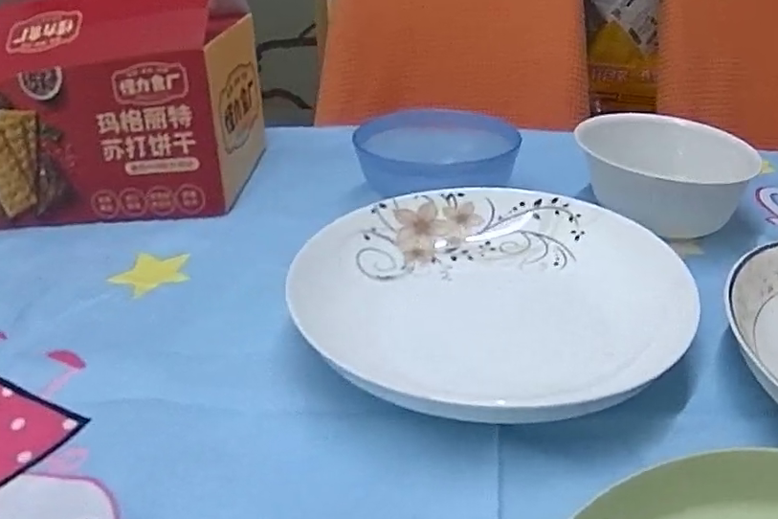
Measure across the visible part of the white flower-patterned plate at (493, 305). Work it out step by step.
Real size ≈ 17.6 cm
Edges: (287, 305), (700, 305)
Size in the image = 700 - 287 = 413 px
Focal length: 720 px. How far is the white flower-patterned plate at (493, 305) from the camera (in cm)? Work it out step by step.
Distance = focal length · real size / size in the image = 720 · 17.6 / 413 = 30.7 cm
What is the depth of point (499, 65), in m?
0.88
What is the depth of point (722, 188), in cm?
33.9
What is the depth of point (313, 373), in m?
0.30
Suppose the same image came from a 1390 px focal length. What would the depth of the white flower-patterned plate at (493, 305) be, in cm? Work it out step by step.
Distance = focal length · real size / size in the image = 1390 · 17.6 / 413 = 59.2 cm
